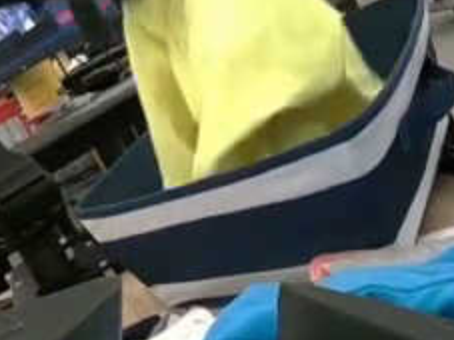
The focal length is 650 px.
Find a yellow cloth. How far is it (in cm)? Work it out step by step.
Pixel: (255, 77)
Edge pixels: (131, 58), (323, 1)
Apparent size = √((323 - 131)² + (58 - 1)²) = 200 px
True size ≈ 15.7 cm
Distance from the camera = focal length × true size / apparent size = 650 × 15.7 / 200 = 51.0 cm
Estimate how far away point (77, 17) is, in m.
0.466
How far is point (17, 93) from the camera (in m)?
1.404
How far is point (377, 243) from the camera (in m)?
0.462
